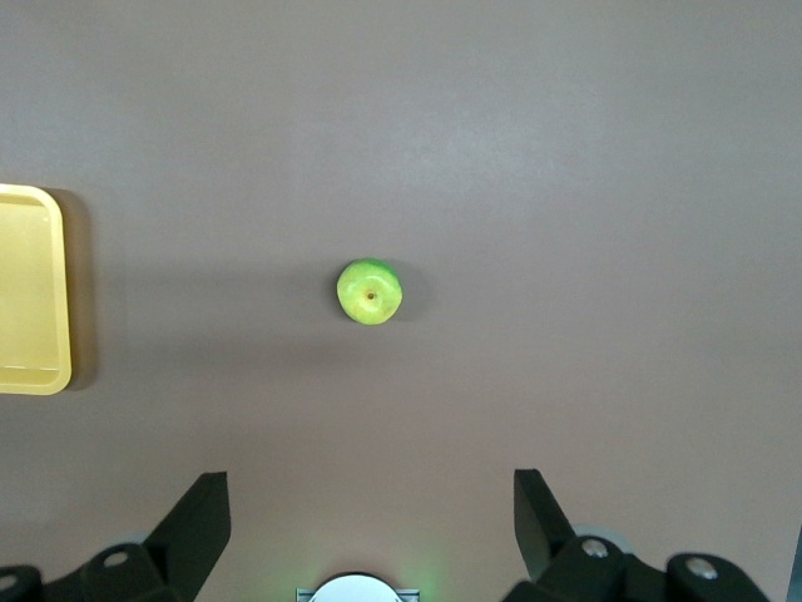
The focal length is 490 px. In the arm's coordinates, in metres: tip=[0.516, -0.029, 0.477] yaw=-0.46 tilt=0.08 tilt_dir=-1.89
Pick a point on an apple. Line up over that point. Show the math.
Apple: at (371, 292)
Where the gripper would land: (387, 286)
Error right in the image ≈ -0.019 m
Error up in the image ≈ -0.008 m
Image right, in the arm's axes = (cos(yaw), sin(yaw)) = (cos(-0.46), sin(-0.46)) = (0.896, -0.444)
Image up, in the arm's axes = (-sin(yaw), cos(yaw)) = (0.444, 0.896)
Move = error right × image right + error up × image up = -0.019 × (0.896, -0.444) + (-0.008) × (0.444, 0.896) = (-0.021, 0.001) m
Goal = tip + move = (0.516, -0.029) + (-0.021, 0.001) = (0.495, -0.028) m
Distance to move = √((-0.021)² + 0.001²) = 0.021 m
Lined up to begin with (within 0.02 m)? 0.021 ≥ 0.02, so no
